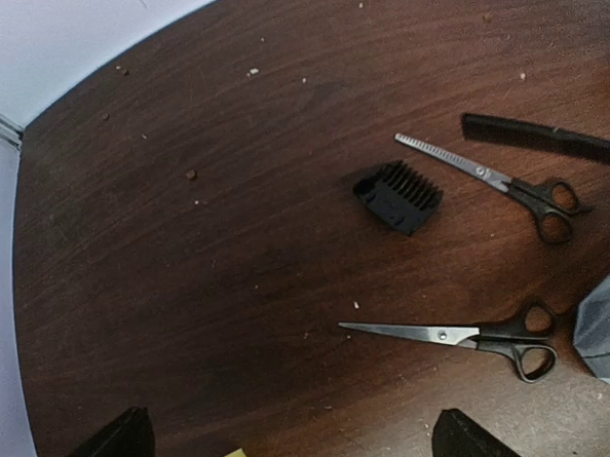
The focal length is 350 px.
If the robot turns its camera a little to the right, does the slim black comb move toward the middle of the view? Yes.
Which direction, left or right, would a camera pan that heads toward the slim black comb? Right.
